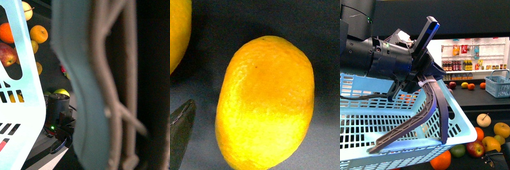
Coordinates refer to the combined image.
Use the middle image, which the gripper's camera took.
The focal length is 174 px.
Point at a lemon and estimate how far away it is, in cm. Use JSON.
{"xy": [265, 102], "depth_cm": 8.3}
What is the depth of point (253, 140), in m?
0.082
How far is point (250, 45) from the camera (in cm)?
9.5
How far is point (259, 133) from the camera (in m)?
0.081
